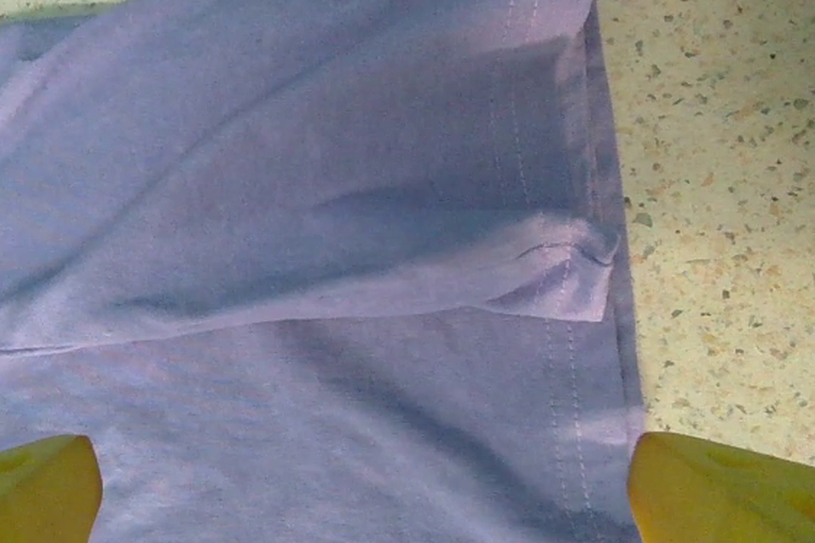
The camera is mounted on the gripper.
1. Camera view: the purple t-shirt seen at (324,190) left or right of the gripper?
For the purple t-shirt seen at (324,190), it's left.
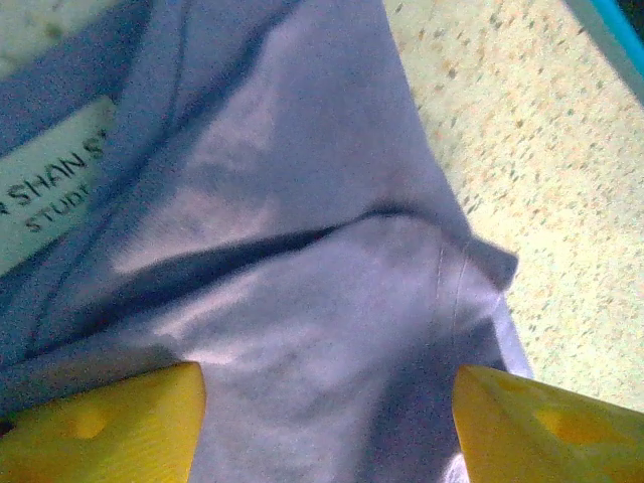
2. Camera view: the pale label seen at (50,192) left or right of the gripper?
For the pale label seen at (50,192), it's left.
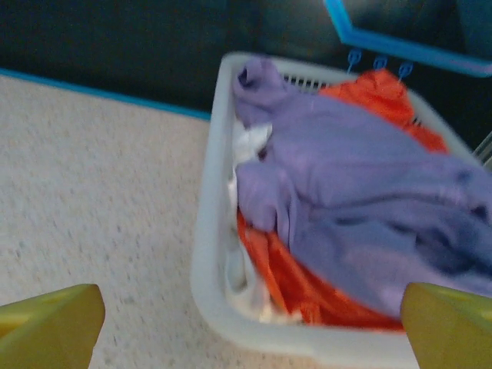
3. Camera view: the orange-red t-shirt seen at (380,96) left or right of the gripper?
For the orange-red t-shirt seen at (380,96), it's right.
